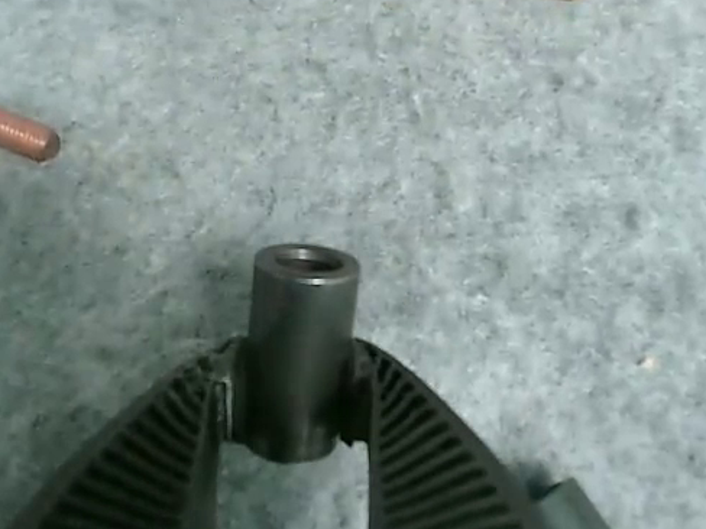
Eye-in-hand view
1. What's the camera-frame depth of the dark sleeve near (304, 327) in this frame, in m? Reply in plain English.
The distance from the camera to the dark sleeve near (304, 327) is 0.109 metres.
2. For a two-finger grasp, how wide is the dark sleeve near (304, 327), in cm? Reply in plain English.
The dark sleeve near (304, 327) is approximately 1.8 centimetres in width.
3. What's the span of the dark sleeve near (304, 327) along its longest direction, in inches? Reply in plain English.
The true length of the dark sleeve near (304, 327), not its pixel size, is 1.5 inches.
